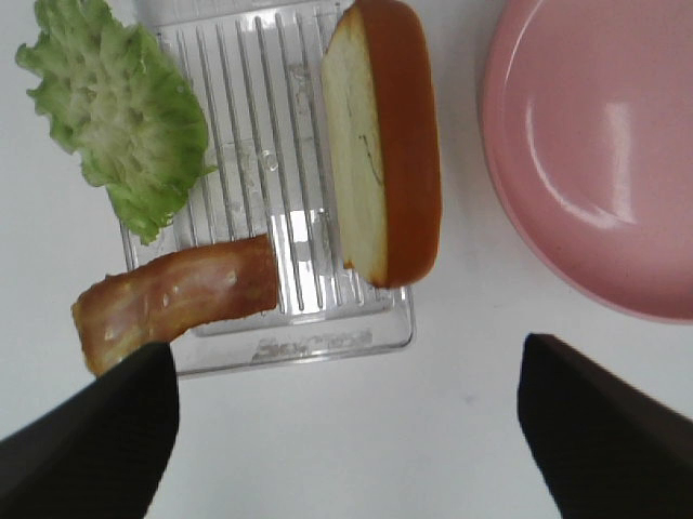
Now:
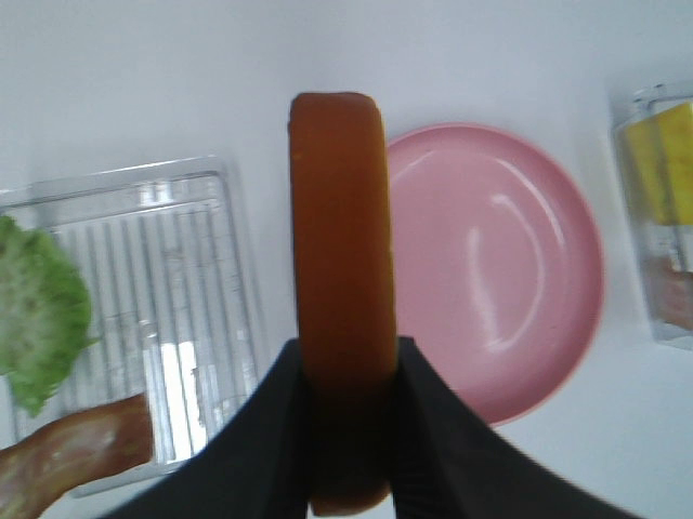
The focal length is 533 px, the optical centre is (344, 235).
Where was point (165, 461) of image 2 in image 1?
[291, 311]
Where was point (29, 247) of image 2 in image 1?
[130, 46]
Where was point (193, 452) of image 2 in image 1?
[321, 306]
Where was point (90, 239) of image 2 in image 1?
[201, 45]
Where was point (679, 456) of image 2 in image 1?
out of view
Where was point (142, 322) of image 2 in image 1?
[263, 153]
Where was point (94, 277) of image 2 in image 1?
[208, 94]
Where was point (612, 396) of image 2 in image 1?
out of view
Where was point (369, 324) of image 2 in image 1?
moved
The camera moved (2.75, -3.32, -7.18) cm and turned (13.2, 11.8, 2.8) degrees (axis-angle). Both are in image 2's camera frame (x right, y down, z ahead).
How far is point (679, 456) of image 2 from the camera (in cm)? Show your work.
Match in image 1: out of view, so can't triangulate
Estimated depth ≈ 41.5 cm
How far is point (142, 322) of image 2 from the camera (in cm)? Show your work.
Match in image 1: (263, 153)
Lens distortion: small
Without the rotation = (263, 153) rotated by (-13.2, -11.8, -2.8) degrees = (145, 283)
Shift in y = 283 - 322 = -39 px
Pixels from centre = 283 - 235 = 48 px
Depth = (focal length * move down - pixels from centre * move ahead) / shift = (533 * (-3.32) - 48 * (-7.18)) / (-39) = (-1769.56 - (-344.64)) / (-39) = -1424.92 / (-39) = 36.5 cm
